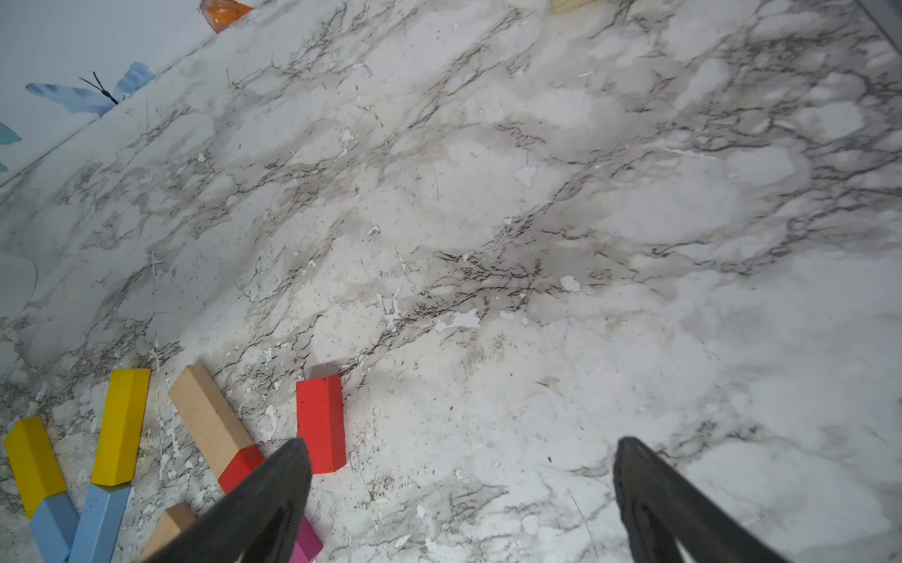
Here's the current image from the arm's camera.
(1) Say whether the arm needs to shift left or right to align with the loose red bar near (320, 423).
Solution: Left.
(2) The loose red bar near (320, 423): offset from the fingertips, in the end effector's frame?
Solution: 3.8 inches to the left / 3.8 inches down / 3.7 inches forward.
